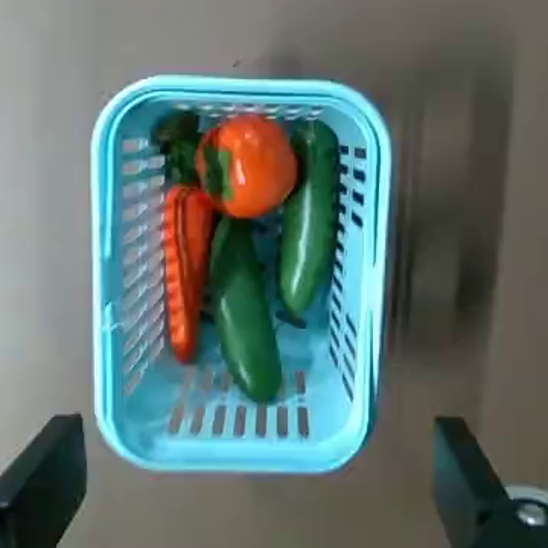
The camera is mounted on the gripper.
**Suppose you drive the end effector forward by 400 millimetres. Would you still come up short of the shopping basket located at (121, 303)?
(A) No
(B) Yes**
(A)

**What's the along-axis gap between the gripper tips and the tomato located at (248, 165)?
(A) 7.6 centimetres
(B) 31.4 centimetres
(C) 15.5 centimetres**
(B)

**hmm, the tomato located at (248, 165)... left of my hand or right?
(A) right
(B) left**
(B)

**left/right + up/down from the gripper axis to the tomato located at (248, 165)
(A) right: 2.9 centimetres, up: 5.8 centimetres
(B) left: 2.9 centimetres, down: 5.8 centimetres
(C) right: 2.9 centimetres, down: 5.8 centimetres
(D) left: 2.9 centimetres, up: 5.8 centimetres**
(D)

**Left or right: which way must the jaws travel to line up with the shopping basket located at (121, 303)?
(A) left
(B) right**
(A)

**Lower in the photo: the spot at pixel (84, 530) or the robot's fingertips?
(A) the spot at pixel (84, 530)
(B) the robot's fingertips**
(A)

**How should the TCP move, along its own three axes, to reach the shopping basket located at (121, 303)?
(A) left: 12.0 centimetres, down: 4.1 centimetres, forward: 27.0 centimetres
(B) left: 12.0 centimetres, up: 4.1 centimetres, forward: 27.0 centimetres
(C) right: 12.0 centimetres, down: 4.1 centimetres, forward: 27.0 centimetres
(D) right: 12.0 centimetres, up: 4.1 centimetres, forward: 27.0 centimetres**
(A)

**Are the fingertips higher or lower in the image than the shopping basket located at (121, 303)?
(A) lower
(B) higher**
(A)

